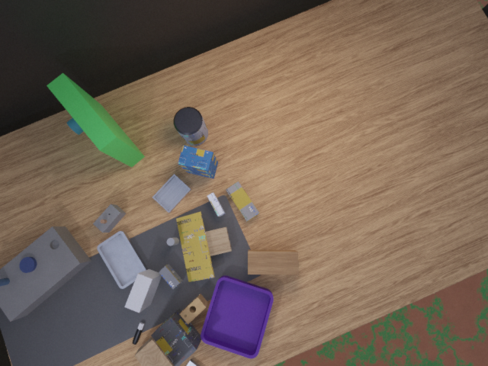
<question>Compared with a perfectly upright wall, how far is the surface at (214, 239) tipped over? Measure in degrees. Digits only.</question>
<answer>90</answer>
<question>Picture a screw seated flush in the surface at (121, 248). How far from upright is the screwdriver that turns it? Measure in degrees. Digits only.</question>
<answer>0</answer>
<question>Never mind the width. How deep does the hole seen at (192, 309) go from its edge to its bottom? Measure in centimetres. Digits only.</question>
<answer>3</answer>
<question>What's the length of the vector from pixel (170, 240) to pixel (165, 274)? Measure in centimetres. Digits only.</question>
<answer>9</answer>
